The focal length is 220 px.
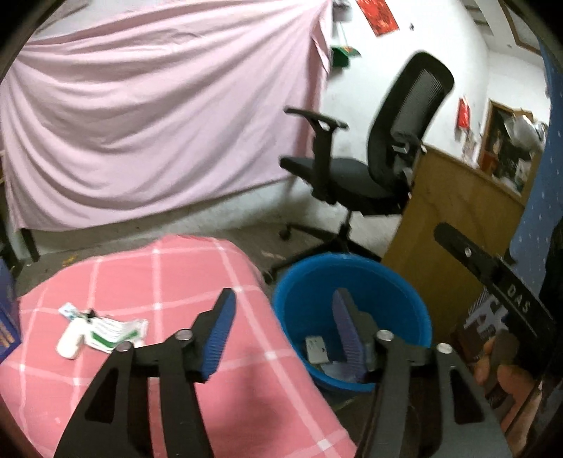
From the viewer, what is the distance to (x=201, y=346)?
6.6cm

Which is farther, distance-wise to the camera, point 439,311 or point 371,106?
point 371,106

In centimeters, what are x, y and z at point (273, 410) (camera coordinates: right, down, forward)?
(-0.7, 14.1, 13.5)

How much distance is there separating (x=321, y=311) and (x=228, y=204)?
85.3cm

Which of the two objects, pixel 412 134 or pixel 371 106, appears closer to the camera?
pixel 412 134

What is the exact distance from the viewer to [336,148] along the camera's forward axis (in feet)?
3.973

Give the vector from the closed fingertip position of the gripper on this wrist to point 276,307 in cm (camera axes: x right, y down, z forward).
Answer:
(-0.8, 6.3, 16.2)

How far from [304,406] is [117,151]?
3.442ft

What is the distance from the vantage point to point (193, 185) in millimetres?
959

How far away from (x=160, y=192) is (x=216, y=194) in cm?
28.4

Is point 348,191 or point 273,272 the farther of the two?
point 273,272

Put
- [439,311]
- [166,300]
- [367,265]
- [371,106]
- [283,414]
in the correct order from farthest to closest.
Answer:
1. [371,106]
2. [439,311]
3. [367,265]
4. [166,300]
5. [283,414]

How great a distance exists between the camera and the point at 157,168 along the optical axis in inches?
32.30

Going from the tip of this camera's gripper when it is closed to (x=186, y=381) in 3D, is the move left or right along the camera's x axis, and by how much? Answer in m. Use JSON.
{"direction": "left", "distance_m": 0.027}

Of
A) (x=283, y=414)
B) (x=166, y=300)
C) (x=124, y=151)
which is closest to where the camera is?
(x=283, y=414)

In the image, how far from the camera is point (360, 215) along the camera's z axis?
1.610 metres

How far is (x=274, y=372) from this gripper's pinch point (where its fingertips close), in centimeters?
9.4

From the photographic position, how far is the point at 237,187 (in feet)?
3.540

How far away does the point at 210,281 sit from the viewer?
0.266m

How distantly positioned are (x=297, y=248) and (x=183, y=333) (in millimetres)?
1109

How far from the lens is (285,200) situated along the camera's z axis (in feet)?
4.189

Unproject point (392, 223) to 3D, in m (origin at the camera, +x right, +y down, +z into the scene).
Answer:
(0.915, -0.117, 1.626)

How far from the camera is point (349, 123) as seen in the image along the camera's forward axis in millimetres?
1135

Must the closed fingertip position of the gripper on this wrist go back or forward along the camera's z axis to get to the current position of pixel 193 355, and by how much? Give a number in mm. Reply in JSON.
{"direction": "back", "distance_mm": 68}

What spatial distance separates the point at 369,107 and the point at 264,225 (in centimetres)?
101.9

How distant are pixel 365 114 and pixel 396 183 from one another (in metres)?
0.838

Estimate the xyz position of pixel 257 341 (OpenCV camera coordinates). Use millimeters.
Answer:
(-25, 103, 197)
